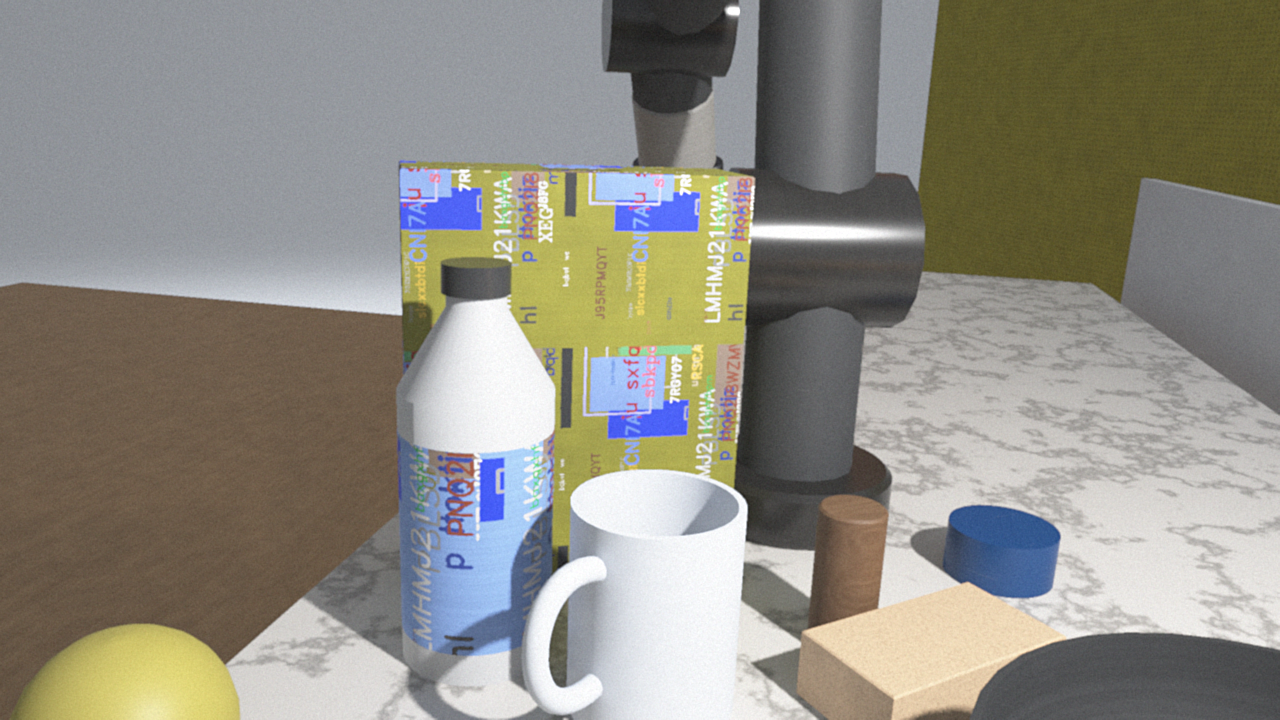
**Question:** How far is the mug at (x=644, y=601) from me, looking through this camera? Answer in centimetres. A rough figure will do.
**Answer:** 37 cm.

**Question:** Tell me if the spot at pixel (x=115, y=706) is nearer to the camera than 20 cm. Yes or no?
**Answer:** No.

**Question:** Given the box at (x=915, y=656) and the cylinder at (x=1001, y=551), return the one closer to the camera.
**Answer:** The box.

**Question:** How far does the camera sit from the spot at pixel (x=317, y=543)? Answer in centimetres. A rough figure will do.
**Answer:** 249 cm.

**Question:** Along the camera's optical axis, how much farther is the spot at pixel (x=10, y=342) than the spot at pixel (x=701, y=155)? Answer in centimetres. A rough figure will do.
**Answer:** 340 cm.

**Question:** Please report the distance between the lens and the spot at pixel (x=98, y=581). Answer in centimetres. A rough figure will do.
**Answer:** 226 cm.

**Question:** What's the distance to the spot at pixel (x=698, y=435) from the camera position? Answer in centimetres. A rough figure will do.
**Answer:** 52 cm.

